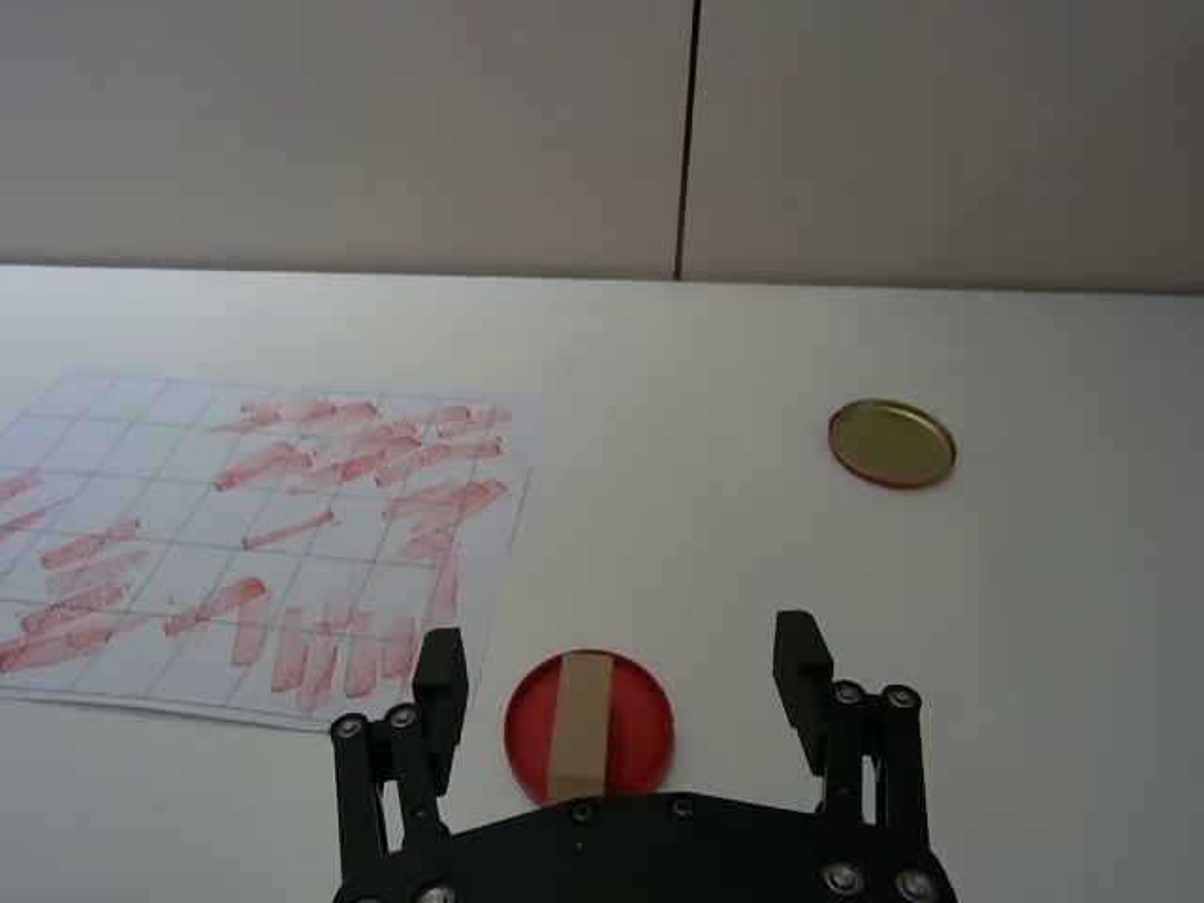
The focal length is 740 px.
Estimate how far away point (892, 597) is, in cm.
33.1
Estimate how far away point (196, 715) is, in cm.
28.7
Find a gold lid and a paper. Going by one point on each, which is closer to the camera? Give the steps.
Gold lid: at (892, 443), depth ≈ 39.3 cm
Paper: at (245, 554), depth ≈ 34.3 cm
Compare the depths: 34.3 < 39.3
Answer: paper
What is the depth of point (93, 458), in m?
0.386
